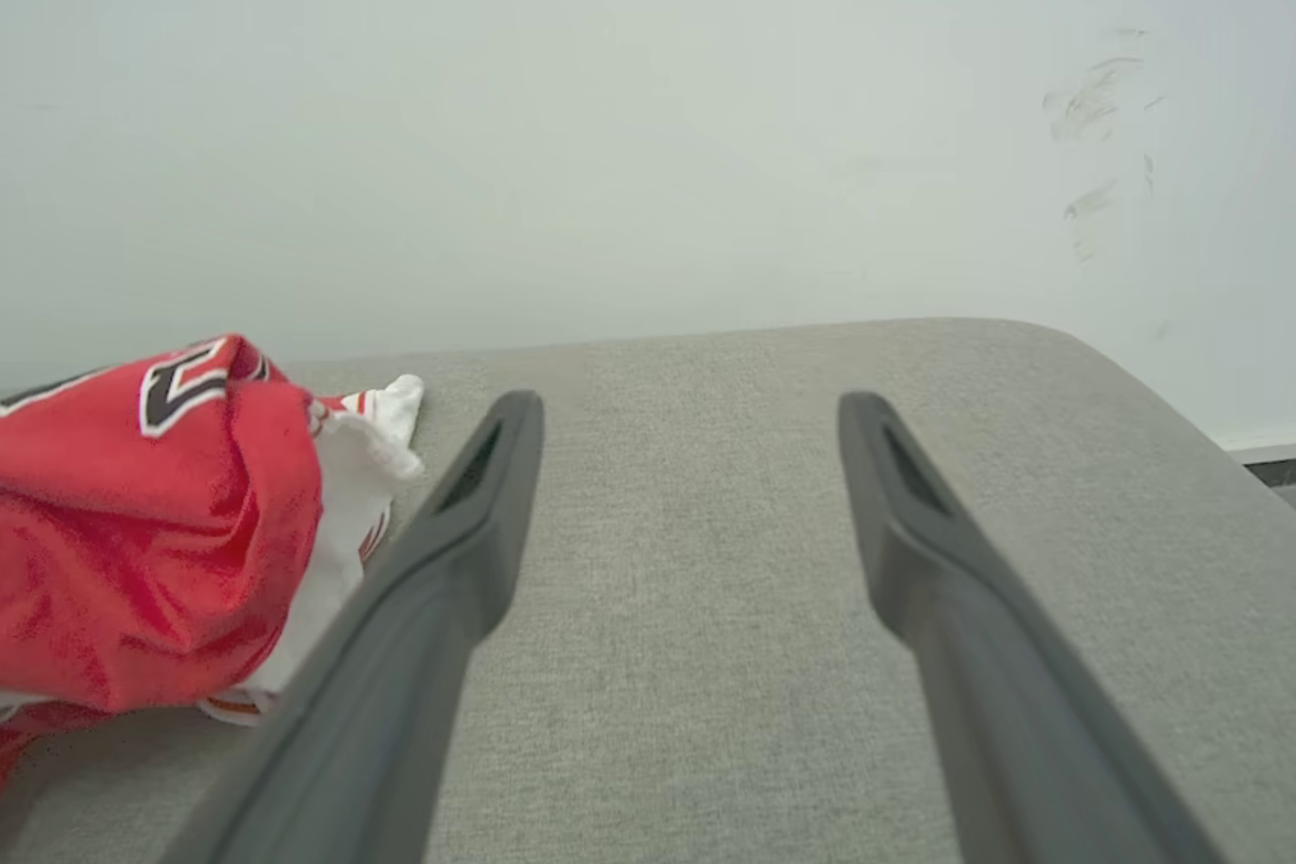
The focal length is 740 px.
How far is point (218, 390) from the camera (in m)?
0.207
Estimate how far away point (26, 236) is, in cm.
59.5
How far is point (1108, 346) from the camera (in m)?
0.750
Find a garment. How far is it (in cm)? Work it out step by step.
Pixel: (133, 517)
Endpoints: (16, 398), (156, 707)
Span in the image = sqrt((156 - 16)**2 + (707 - 398)**2) = 339 px
Physical span ~ 9.9 cm
Depth = focal length * physical span / span in the image = 740 * 9.9 / 339 = 21.6 cm
